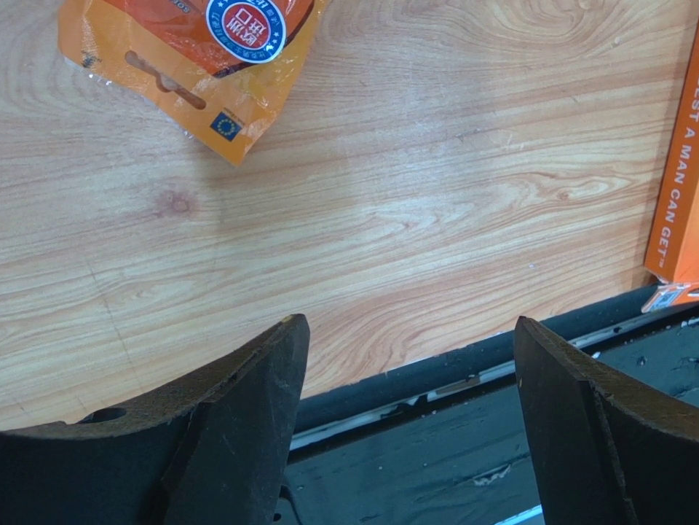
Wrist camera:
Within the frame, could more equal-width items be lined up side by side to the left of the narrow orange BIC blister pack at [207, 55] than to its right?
no
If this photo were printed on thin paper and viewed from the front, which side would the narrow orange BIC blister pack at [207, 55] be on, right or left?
left
